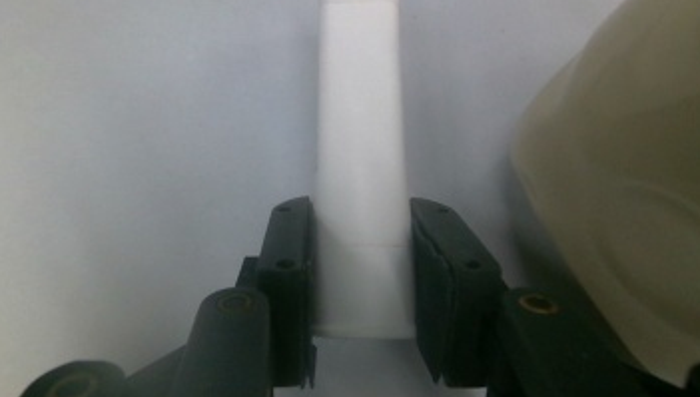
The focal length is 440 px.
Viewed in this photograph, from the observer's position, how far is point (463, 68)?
13.1 cm

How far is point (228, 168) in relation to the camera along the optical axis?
124 mm

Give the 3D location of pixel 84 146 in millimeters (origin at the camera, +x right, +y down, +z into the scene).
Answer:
(-80, -16, 125)

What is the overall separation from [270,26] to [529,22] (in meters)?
0.079

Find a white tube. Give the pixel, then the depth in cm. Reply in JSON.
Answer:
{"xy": [361, 168], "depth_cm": 8.4}

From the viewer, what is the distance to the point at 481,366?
0.074 metres

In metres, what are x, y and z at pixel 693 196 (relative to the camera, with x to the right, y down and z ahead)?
(0.051, 0.000, 0.067)

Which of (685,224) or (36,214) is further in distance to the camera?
(36,214)

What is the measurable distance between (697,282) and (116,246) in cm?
13.2

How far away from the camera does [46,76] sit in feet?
0.426

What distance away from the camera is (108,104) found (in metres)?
0.128

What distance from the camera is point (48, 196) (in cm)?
12.2

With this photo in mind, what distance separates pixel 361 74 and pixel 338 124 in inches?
0.43

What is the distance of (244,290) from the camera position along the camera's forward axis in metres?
0.069

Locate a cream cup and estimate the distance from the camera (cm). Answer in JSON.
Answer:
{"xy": [635, 198], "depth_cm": 7.8}

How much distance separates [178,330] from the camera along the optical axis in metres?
0.114

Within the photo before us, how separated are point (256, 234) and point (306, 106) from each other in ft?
0.132

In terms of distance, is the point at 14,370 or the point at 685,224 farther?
the point at 14,370

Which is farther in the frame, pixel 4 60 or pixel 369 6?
pixel 4 60
